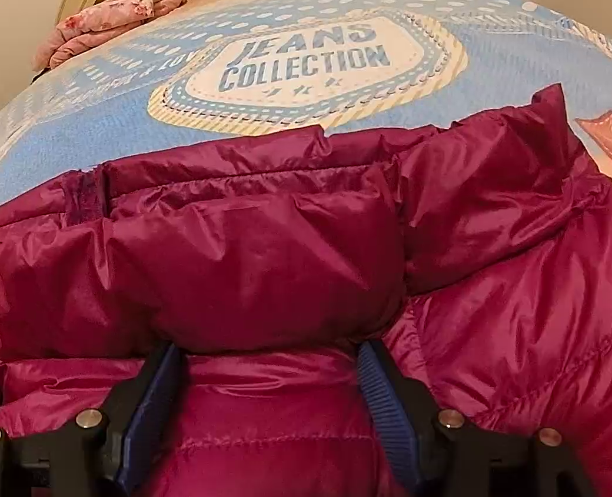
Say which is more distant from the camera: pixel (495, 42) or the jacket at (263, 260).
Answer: pixel (495, 42)
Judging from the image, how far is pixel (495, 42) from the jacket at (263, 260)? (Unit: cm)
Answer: 39.5 cm
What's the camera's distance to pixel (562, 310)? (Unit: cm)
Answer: 9.8 cm
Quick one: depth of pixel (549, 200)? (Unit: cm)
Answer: 11.9 cm
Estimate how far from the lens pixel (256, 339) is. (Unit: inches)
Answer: 4.0 in
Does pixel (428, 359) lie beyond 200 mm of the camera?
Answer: no
